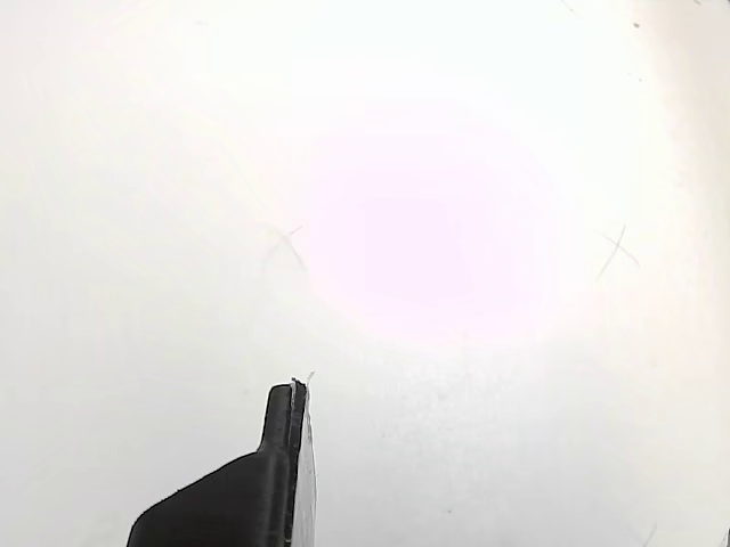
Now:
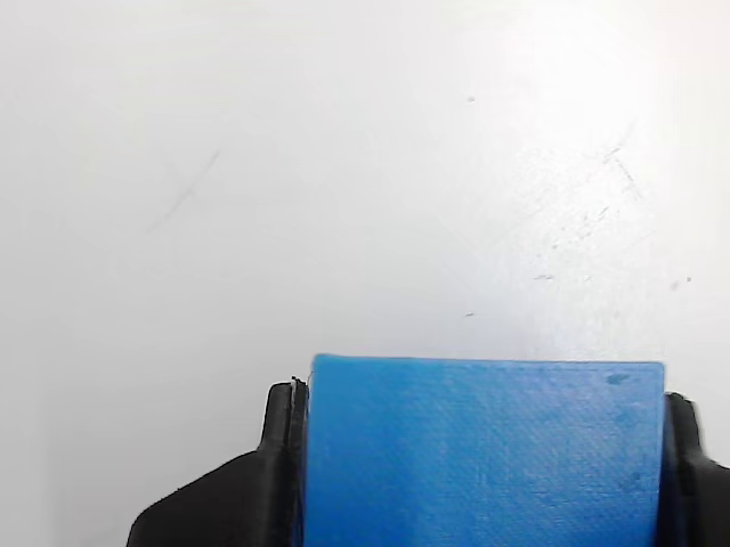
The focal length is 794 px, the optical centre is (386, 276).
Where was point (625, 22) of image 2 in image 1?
[39, 152]
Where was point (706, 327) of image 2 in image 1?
[34, 360]
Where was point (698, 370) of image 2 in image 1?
[24, 388]
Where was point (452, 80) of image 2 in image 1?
out of view
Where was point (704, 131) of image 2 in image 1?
[65, 225]
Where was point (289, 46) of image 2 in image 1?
out of view
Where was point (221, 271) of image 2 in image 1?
out of view
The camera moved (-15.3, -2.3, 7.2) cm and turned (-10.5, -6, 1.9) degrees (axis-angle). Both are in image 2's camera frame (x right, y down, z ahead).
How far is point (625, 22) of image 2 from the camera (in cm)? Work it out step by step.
In image 1: (39, 152)
Lens distortion: too large to triangulate
Estimated depth ≈ 17.1 cm
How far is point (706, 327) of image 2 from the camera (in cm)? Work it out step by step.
In image 1: (34, 360)
Lens distortion: too large to triangulate
Estimated depth ≈ 15.6 cm
